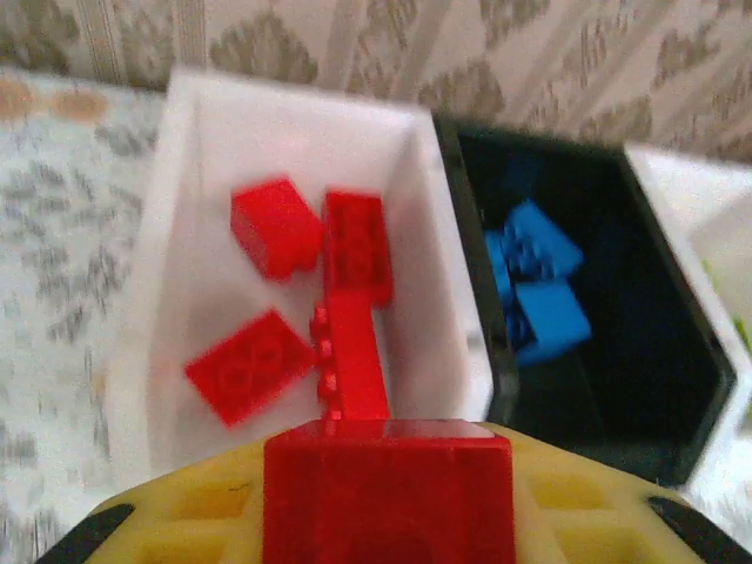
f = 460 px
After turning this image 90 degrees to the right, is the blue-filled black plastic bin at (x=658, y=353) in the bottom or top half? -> bottom
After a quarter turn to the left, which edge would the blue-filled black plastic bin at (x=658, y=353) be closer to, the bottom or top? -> top
